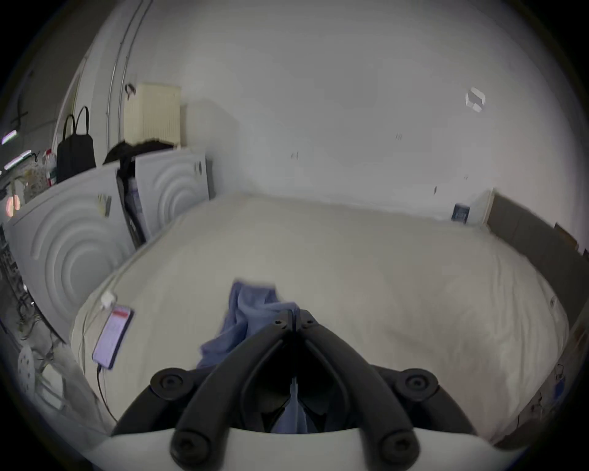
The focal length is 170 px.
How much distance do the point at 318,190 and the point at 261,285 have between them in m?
0.845

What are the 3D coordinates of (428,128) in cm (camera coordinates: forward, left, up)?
(74.9, -84.9, 68.6)

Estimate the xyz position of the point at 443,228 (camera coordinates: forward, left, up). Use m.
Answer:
(0.759, -0.853, 0.042)

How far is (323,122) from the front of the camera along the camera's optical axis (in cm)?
89.8

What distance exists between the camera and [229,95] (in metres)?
0.887

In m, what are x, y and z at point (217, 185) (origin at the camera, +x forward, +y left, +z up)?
(1.218, 0.596, 0.391)

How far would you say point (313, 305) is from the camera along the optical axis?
0.352 meters

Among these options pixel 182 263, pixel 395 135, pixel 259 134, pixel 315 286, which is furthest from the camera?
pixel 259 134

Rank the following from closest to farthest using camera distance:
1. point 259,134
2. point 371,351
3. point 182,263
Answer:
point 371,351 → point 182,263 → point 259,134

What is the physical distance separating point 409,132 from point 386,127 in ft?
0.501

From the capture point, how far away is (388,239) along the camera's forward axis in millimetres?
616

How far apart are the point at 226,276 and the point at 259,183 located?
0.877 meters

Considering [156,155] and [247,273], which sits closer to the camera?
[247,273]

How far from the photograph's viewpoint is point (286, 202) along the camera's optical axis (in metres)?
0.951

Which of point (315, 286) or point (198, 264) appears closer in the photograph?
point (315, 286)

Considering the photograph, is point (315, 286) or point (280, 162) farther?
point (280, 162)

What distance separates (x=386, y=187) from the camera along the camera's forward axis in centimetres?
99.5

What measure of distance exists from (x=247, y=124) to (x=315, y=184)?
0.614 meters

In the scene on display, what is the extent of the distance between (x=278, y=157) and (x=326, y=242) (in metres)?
0.738

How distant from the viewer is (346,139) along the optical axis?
92.1 centimetres

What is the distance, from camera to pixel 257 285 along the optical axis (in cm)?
39.4

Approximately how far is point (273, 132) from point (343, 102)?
47.8 centimetres

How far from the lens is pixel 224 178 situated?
1.186 metres
